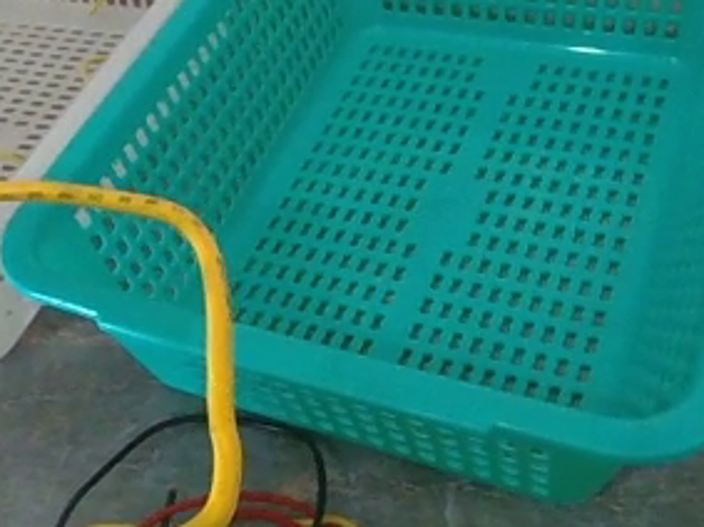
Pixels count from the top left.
* **closer one (the spot at pixel x=414, y=264, the spot at pixel x=379, y=525):** The spot at pixel x=379, y=525.
* **depth of the spot at pixel x=483, y=21:** 22.9 inches.
* **distance camera to the spot at pixel x=172, y=152:** 17.7 inches.
* **depth of the spot at pixel x=563, y=130:** 20.7 inches.
* **depth reading for the spot at pixel x=235, y=147:** 19.6 inches.
* **camera range to the spot at pixel x=356, y=140:** 21.2 inches.
* **the spot at pixel x=379, y=525 to the spot at pixel x=356, y=140 straight line:** 8.9 inches.
